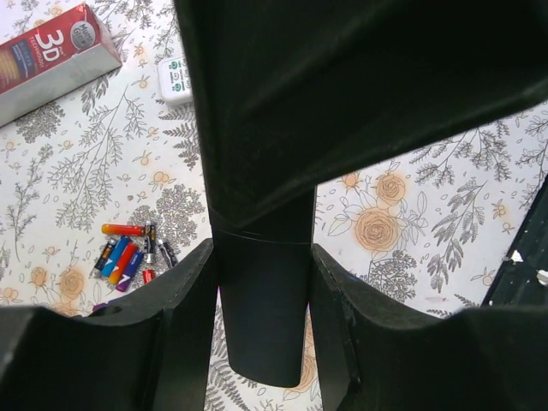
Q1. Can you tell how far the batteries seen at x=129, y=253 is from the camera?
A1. 33.0 centimeters

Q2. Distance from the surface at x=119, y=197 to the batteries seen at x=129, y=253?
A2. 6.2 centimeters

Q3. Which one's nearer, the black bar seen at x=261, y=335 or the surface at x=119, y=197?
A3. the black bar seen at x=261, y=335

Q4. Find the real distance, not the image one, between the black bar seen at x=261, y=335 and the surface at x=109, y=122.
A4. 31.5 centimeters

